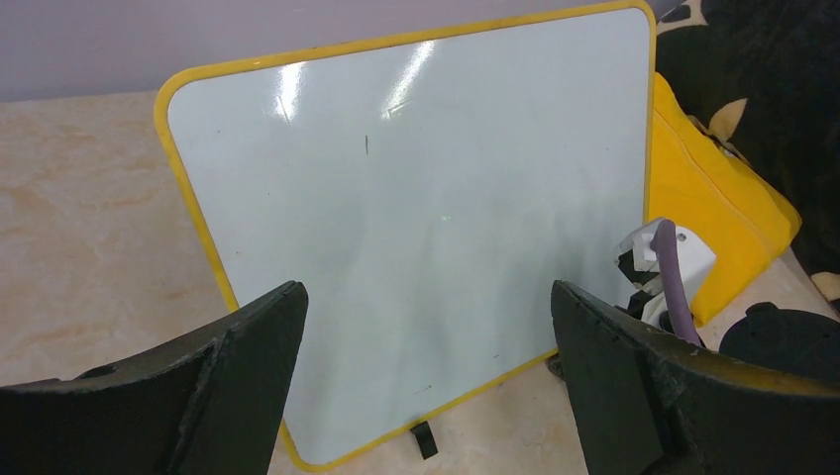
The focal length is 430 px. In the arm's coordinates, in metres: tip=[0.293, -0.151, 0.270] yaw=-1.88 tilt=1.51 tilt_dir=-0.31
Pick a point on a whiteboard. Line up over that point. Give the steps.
Whiteboard: pixel (415, 173)
Spot straight below the gripper: (397, 436)
Gap right in the picture ≈ -0.001 m
Gap up in the picture ≈ 0.121 m
Picture right, in the arm's axes = (cos(yaw), sin(yaw)) = (cos(-1.88), sin(-1.88)) = (-0.304, -0.953)
Picture up, in the arm's axes = (-sin(yaw), cos(yaw)) = (0.953, -0.304)
Move = gap right * picture right + gap up * picture up = -0.001 * (-0.304, -0.953) + 0.121 * (0.953, -0.304) = (0.116, -0.036) m
New position = tip + move = (0.293, -0.151) + (0.116, -0.036) = (0.409, -0.187) m
Length of the move = sqrt(0.116^2 + (-0.036)^2) = 0.121 m
Lined up before moving (within 0.02 m)? 0.121 >= 0.02, so no
